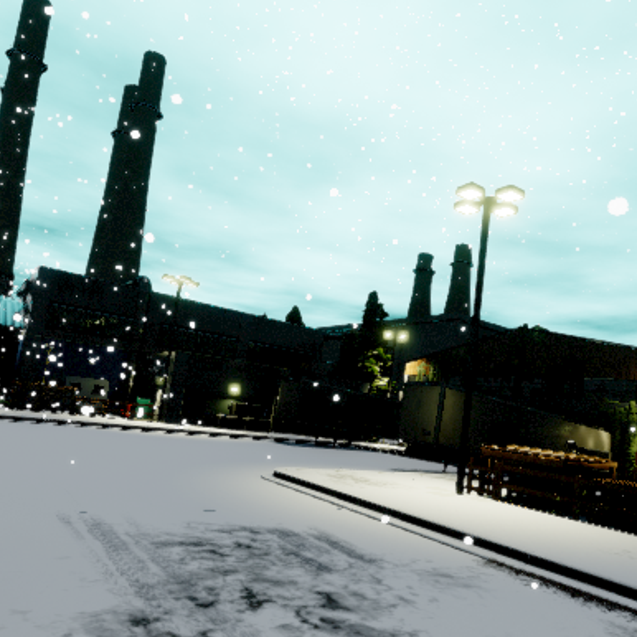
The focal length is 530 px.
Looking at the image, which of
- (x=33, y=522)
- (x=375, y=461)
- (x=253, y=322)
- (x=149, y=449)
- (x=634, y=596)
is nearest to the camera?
(x=634, y=596)

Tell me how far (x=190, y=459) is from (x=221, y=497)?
291 inches

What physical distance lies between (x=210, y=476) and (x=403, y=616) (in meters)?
10.9

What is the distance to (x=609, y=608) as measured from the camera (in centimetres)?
716

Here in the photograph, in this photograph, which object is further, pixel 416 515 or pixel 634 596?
pixel 416 515

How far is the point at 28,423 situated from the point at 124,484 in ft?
56.4

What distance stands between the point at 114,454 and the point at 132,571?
12776mm

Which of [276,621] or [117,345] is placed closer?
[276,621]

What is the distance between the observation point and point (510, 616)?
6448 millimetres

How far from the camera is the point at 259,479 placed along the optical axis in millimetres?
16456

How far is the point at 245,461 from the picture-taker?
2107 centimetres

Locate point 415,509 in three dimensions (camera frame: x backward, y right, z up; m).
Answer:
(-12.41, 2.38, -4.71)

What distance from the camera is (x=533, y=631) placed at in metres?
6.01

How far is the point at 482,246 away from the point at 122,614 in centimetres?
1524

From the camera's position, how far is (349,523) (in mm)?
11152

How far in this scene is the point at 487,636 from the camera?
572 centimetres

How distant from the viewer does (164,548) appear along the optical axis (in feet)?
26.1

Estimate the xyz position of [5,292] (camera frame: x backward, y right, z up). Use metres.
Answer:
(-47.76, -26.77, 1.86)

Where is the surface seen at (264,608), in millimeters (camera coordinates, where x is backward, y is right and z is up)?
(-5945, -614, -3405)

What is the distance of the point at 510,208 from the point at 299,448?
1929cm

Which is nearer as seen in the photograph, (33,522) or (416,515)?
(33,522)

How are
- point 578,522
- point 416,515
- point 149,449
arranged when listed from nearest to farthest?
point 416,515, point 578,522, point 149,449

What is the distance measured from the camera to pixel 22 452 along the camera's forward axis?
54.2ft
